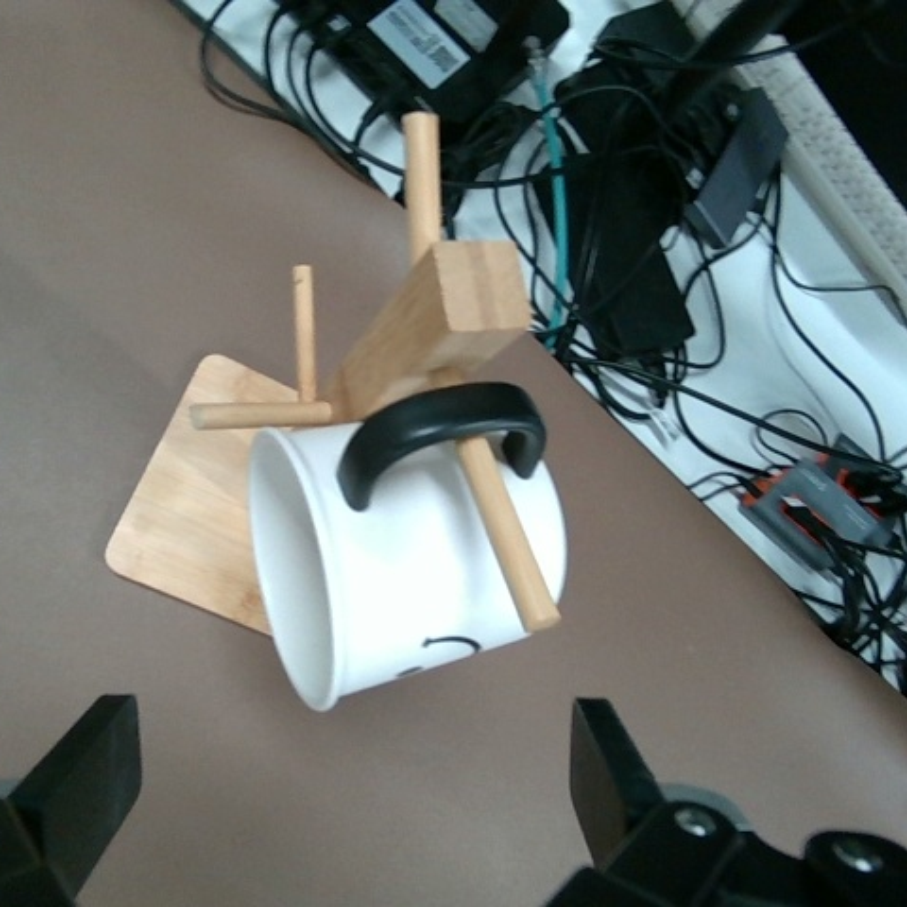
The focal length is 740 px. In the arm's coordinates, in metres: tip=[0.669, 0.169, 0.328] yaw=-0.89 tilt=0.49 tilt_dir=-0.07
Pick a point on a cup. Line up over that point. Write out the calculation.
Cup: pixel (384, 586)
Going straight down, the gripper lands at: (212, 688)
Offset right in the picture ~ 0.019 m
Offset up in the picture ~ 0.038 m
Picture right, in the arm's axes = (cos(yaw), sin(yaw)) = (cos(-0.89), sin(-0.89)) = (0.629, -0.777)
Picture up, in the arm's axes = (-sin(yaw), cos(yaw)) = (0.777, 0.629)
Move = offset right * picture right + offset up * picture up = 0.019 * (0.629, -0.777) + 0.038 * (0.777, 0.629) = (0.041, 0.009) m
New position = tip + move = (0.669, 0.169) + (0.041, 0.009) = (0.710, 0.178) m
Length of the move = sqrt(0.041**2 + 0.009**2) = 0.042 m
Lined up before the move (within 0.02 m)? 0.042 >= 0.02, so no
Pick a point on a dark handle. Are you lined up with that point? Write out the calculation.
Dark handle: pixel (463, 410)
Going straight down, the gripper lands at: (212, 688)
Offset right in the picture ~ 0.032 m
Offset up in the picture ~ 0.082 m
Picture right, in the arm's axes = (cos(yaw), sin(yaw)) = (cos(-0.89), sin(-0.89)) = (0.629, -0.777)
Picture up, in the arm's axes = (-sin(yaw), cos(yaw)) = (0.777, 0.629)
Move = offset right * picture right + offset up * picture up = 0.032 * (0.629, -0.777) + 0.082 * (0.777, 0.629) = (0.084, 0.027) m
New position = tip + move = (0.669, 0.169) + (0.084, 0.027) = (0.753, 0.196) m
Length of the move = sqrt(0.084**2 + 0.027**2) = 0.088 m
Lined up (within 0.02 m)? 0.088 >= 0.02, so no
